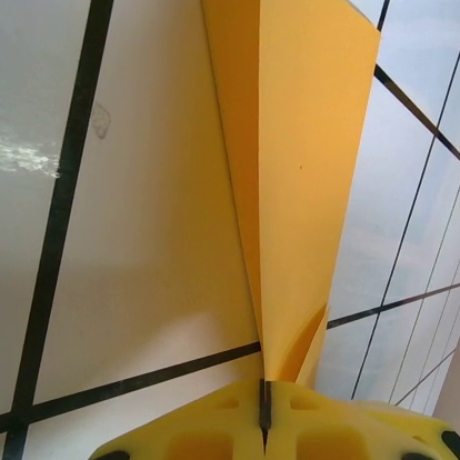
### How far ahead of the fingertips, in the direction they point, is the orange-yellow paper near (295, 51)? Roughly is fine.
0.05 metres.

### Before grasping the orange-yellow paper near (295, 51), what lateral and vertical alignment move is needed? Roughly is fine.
0.01 metres right, then 0.07 metres up.

